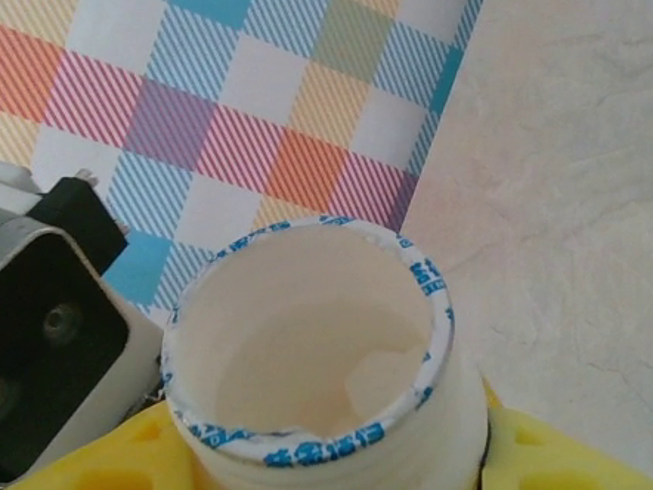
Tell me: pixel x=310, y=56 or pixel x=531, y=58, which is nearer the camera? Pixel x=531, y=58
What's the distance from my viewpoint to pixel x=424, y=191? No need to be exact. 68 centimetres
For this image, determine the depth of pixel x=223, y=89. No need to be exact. 68 centimetres
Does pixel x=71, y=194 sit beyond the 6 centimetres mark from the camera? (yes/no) Yes
